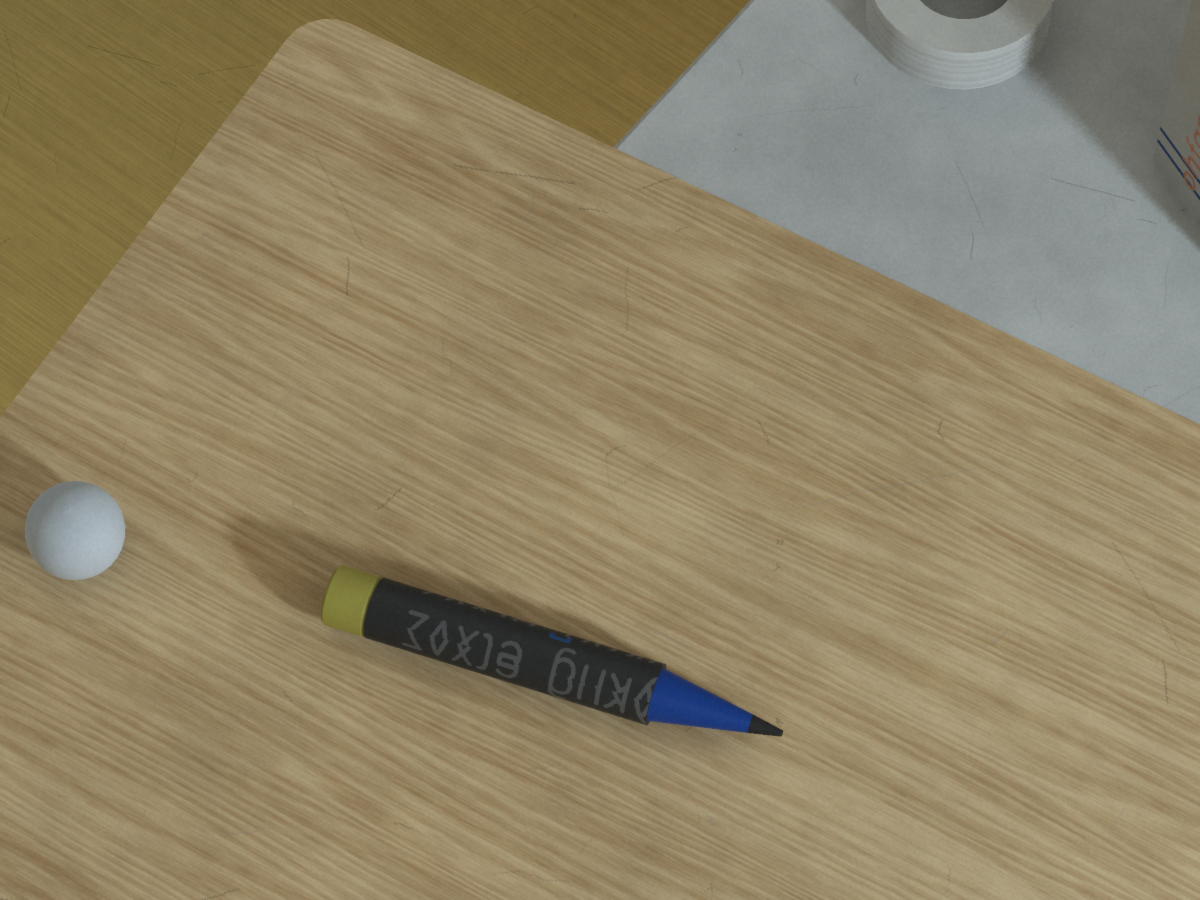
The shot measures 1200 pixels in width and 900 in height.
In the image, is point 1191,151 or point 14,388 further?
point 14,388

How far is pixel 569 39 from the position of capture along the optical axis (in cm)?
207.2

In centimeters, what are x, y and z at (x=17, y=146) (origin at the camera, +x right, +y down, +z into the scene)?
(-36.9, -19.2, 203.9)

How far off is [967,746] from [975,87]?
21.9 centimetres

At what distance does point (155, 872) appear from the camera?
868 mm

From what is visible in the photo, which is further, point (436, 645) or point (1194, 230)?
point (1194, 230)

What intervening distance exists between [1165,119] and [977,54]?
61mm

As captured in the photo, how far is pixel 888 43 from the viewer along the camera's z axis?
0.98 metres

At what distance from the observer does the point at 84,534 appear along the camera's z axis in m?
0.89

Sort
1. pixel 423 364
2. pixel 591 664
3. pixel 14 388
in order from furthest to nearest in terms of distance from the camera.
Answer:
pixel 14 388, pixel 423 364, pixel 591 664

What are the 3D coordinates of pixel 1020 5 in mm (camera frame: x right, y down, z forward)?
(128, -135, 978)

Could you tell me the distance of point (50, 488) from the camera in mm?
898

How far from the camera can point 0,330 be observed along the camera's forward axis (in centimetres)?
197.4

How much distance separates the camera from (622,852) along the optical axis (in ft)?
2.85

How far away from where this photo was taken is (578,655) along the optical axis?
0.88 meters

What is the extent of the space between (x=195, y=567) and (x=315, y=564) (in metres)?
0.03

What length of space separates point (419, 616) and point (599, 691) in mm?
54
